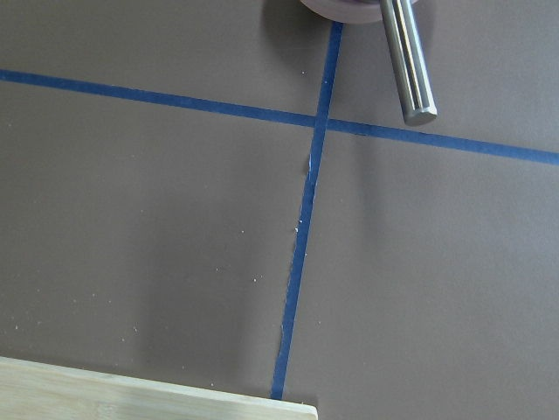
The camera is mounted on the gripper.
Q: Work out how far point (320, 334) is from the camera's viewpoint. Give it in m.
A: 0.344 metres
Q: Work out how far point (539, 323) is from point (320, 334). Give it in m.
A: 0.185 metres
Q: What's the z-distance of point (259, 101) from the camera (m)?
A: 0.356 metres
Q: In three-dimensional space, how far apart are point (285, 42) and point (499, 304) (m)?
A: 0.292 metres
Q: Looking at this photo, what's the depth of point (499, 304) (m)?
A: 0.341 metres
